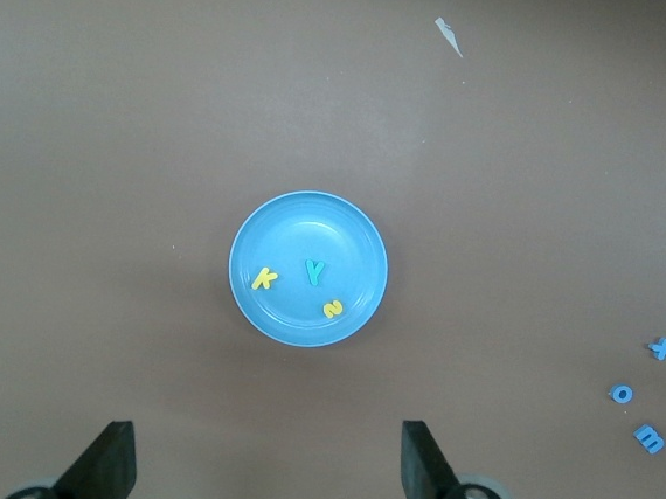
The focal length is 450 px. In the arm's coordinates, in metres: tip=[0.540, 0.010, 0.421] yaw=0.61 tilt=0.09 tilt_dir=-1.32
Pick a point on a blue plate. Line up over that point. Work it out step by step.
Blue plate: at (309, 260)
Spot straight below the gripper: (300, 251)
Offset right in the image ~ 0.010 m
Offset up in the image ~ -0.012 m
Image right, in the arm's axes = (cos(yaw), sin(yaw)) = (cos(0.61), sin(0.61)) = (0.820, 0.573)
Image up, in the arm's axes = (-sin(yaw), cos(yaw)) = (-0.573, 0.820)
Move = offset right * image right + offset up * image up = 0.010 * (0.820, 0.573) + (-0.012) * (-0.573, 0.820) = (0.015, -0.004) m
New position = tip + move = (0.540, 0.010) + (0.015, -0.004) = (0.555, 0.006) m
Length of the move = sqrt(0.015**2 + (-0.004)**2) = 0.016 m
Lined up to begin with (within 0.02 m)? 0.016 < 0.02, so yes
